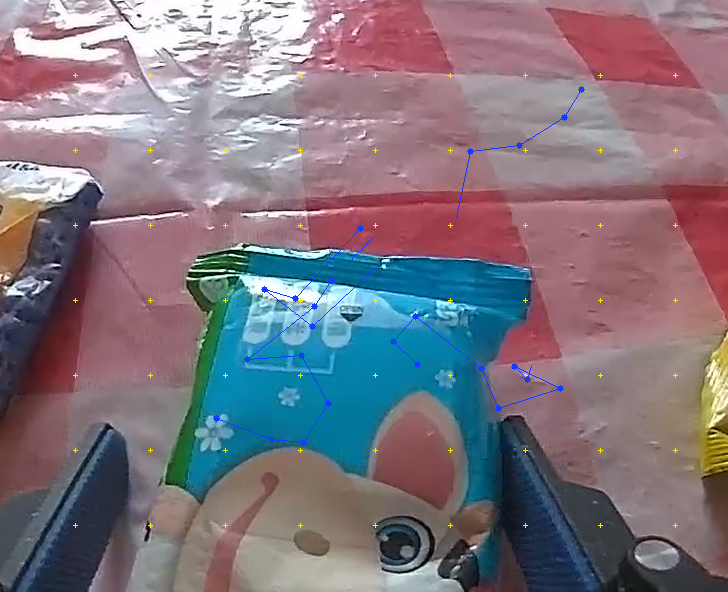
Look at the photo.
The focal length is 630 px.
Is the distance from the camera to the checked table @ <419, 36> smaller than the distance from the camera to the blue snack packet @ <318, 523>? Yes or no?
No

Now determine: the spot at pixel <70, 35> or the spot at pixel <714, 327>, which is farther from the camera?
The spot at pixel <70, 35>

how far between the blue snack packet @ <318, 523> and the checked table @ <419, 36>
Approximately 185 millimeters

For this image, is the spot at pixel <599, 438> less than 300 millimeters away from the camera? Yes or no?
Yes

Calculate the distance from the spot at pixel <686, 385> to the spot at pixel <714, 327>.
Approximately 23 millimeters

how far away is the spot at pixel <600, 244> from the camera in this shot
Approximately 166 millimeters

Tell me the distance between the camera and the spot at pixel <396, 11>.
Approximately 226 millimeters

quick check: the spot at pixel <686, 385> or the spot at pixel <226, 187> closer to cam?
The spot at pixel <686, 385>

